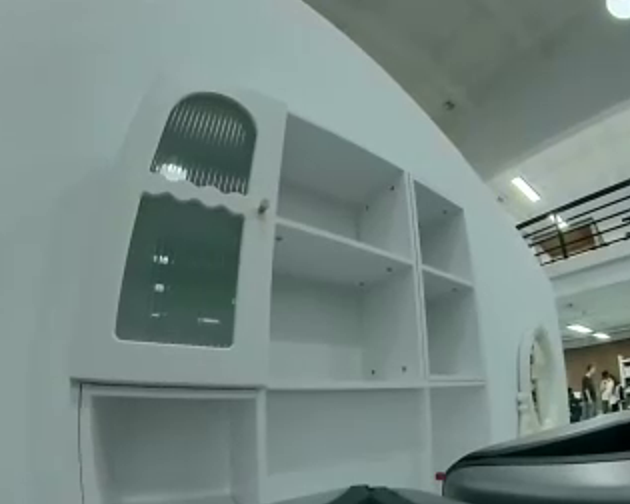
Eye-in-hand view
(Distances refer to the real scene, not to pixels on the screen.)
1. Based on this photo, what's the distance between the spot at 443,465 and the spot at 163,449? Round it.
34 inches
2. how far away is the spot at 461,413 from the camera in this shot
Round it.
31 inches
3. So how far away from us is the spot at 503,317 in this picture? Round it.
55 inches
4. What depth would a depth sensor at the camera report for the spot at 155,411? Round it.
22 inches
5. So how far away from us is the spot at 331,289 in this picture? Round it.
36 inches
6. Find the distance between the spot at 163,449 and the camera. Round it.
21 inches
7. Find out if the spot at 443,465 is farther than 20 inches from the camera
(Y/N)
Y
